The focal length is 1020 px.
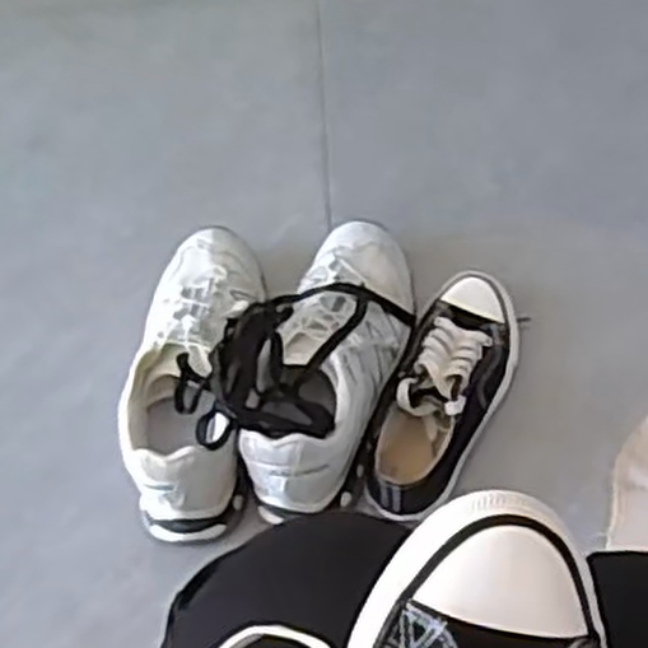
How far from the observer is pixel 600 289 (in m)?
0.962

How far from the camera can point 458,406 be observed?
83.4 cm

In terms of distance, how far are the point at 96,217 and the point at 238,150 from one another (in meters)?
0.164

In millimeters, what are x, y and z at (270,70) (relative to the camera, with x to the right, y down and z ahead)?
(-59, -285, 1148)

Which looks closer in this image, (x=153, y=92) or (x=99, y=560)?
(x=99, y=560)

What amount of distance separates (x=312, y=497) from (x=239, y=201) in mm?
365

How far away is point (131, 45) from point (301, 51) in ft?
0.635

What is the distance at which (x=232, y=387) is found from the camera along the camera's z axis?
78.7 centimetres

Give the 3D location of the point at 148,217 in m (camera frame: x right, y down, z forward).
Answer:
(-0.176, -0.108, 1.033)

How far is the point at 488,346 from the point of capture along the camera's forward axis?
0.892m

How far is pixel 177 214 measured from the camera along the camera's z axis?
1.035 meters

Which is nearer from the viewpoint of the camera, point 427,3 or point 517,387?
point 517,387

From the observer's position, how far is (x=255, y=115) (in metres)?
1.111

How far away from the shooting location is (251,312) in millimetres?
819

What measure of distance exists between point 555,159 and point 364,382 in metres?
0.378

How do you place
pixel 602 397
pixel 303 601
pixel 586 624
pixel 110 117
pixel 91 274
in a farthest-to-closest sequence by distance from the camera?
pixel 110 117 > pixel 91 274 > pixel 602 397 > pixel 303 601 > pixel 586 624

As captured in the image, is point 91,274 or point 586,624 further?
point 91,274

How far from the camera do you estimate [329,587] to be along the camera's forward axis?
0.423m

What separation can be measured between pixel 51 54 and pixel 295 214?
0.383 m

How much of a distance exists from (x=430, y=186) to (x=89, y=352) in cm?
37.9

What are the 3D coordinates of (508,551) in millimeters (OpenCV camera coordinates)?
(65, 80, 353)

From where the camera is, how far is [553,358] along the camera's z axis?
0.917 m

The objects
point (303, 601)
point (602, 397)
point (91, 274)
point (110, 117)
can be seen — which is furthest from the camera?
point (110, 117)
